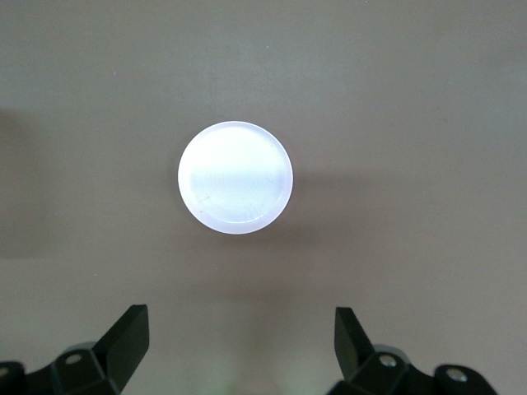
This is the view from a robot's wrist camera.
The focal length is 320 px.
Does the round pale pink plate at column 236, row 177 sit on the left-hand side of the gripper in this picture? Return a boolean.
true
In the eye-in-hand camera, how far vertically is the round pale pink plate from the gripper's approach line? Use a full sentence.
In the tool frame, the round pale pink plate's up/down displacement from the approach line is 2.1 inches up.
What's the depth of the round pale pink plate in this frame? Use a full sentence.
The estimated depth of the round pale pink plate from the camera is 20.6 inches.
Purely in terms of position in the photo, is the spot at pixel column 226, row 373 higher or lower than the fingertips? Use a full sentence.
The spot at pixel column 226, row 373 is lower in the photo.
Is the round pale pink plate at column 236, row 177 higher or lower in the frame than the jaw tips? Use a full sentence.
The round pale pink plate at column 236, row 177 is higher in the frame.
